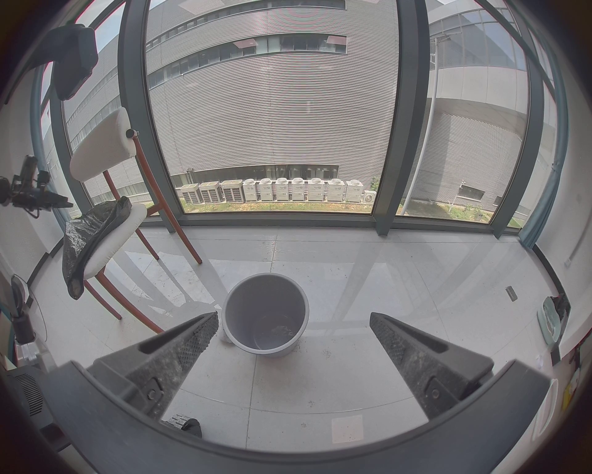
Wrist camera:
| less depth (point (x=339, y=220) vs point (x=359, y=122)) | Point (x=359, y=122) |
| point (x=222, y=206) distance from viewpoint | 1101 millimeters |
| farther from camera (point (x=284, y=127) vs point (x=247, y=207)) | Point (x=247, y=207) |
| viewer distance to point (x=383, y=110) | 675 millimeters |
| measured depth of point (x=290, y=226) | 1067 millimeters |
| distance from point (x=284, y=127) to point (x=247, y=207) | 580 millimeters |
